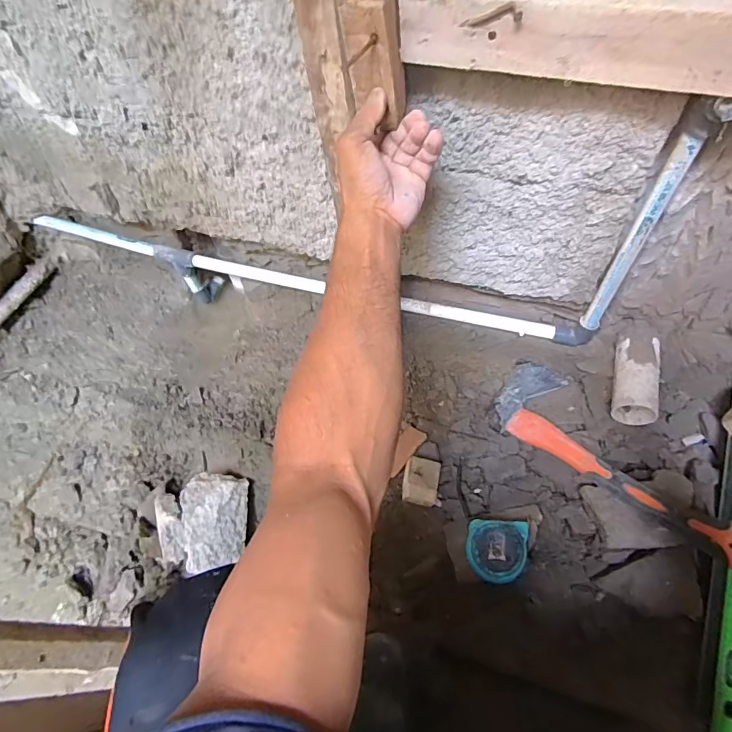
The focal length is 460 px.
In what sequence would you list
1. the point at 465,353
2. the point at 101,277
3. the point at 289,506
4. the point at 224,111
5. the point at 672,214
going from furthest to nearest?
the point at 101,277 > the point at 465,353 > the point at 224,111 > the point at 672,214 > the point at 289,506

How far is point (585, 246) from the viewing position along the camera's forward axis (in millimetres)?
562

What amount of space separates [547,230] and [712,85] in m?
0.222

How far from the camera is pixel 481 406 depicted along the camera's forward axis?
798 mm

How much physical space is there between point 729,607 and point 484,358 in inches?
18.56

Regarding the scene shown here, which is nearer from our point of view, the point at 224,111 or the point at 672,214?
the point at 672,214

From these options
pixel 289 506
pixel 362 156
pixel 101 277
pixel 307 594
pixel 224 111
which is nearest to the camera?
pixel 307 594

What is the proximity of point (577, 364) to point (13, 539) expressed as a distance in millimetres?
1002

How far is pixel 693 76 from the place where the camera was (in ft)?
1.152

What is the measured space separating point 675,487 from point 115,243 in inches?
40.85

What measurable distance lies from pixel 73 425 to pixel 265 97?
68.4 cm

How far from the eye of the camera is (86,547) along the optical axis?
789 millimetres

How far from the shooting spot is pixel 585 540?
0.658 meters

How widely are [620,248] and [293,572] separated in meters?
0.539

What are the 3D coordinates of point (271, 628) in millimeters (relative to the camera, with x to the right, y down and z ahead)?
(-44, 124, 222)

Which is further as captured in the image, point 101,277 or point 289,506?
point 101,277

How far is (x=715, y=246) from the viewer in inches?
21.18

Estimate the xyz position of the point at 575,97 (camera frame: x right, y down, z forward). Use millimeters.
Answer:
(202, -258, 424)

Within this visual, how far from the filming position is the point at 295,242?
2.400 feet

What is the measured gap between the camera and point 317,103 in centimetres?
45.6

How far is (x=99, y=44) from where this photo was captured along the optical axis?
1.839ft

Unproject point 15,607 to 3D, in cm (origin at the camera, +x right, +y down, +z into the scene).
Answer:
(-56.7, 39.0, 78.6)

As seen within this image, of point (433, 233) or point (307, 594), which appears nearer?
point (307, 594)
